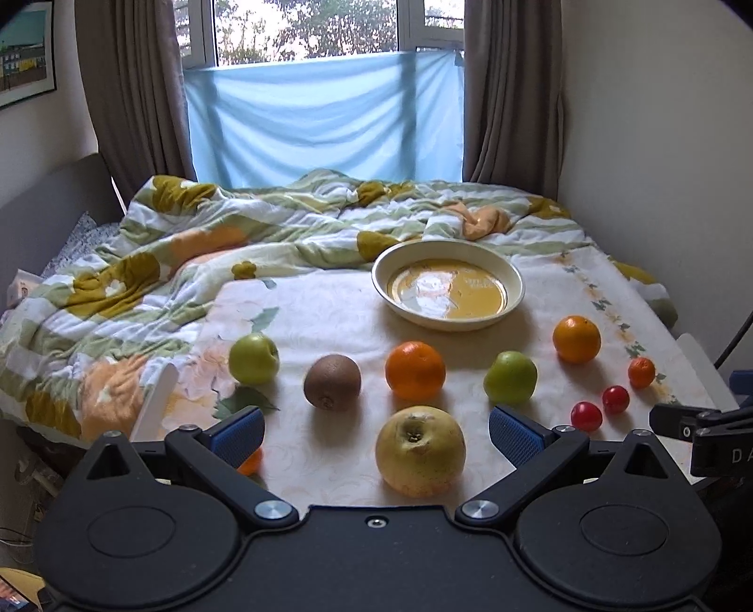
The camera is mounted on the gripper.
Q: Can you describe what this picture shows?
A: A gripper faces a table with a floral cloth holding various fruits and a round dish, with an unmade bed and a window behind it.
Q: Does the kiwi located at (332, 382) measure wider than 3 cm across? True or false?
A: true
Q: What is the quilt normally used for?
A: It is used to keep someone warm in bed.
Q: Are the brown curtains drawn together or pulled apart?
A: Pulled apart
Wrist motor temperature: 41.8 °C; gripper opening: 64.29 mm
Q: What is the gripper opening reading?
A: 64.29 mm
